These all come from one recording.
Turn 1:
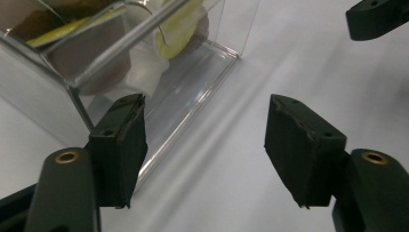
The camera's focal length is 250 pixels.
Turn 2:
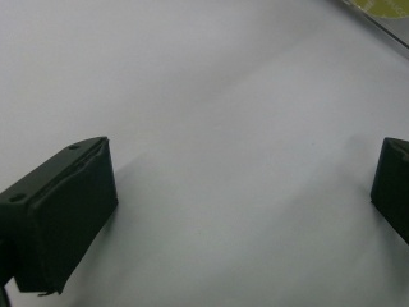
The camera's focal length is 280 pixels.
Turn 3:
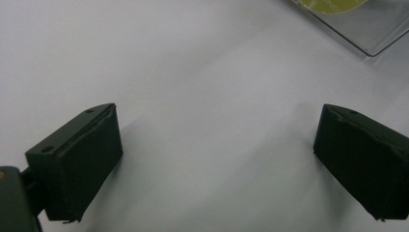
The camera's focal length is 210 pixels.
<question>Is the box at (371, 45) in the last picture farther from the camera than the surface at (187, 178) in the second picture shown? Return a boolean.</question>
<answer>True</answer>
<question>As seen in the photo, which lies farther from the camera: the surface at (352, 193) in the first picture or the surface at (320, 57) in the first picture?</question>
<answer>The surface at (320, 57) in the first picture</answer>
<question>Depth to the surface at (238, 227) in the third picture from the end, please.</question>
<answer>About 154 mm</answer>
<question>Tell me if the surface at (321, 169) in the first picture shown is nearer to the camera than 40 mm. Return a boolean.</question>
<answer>False</answer>
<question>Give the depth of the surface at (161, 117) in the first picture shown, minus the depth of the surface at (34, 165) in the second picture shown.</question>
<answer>79 mm</answer>
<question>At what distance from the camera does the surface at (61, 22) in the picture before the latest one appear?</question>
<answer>About 138 mm</answer>
